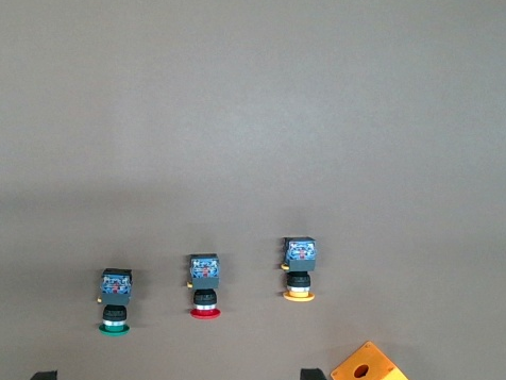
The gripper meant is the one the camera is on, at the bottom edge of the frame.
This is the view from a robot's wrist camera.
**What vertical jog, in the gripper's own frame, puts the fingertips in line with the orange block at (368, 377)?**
down: 163mm

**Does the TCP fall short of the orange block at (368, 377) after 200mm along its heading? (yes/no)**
yes

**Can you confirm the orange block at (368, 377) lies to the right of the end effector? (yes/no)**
yes

